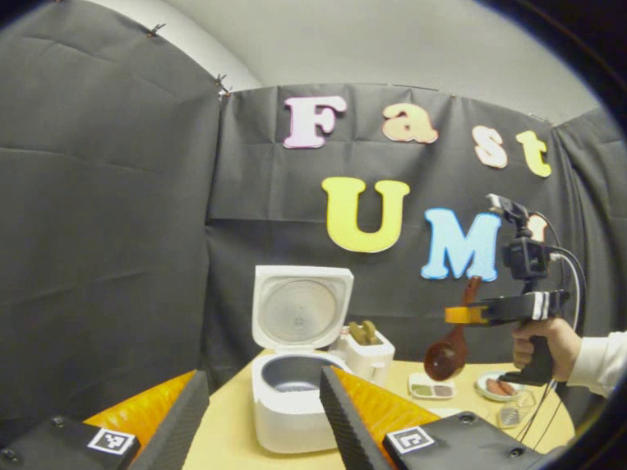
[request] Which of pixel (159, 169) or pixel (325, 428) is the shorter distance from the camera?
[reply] Pixel (325, 428).
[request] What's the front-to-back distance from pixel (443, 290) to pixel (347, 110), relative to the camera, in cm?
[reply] Around 16.1 centimeters.
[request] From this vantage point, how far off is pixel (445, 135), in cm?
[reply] Around 105.4 centimeters.
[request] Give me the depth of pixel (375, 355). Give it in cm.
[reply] Around 68.8 centimeters.
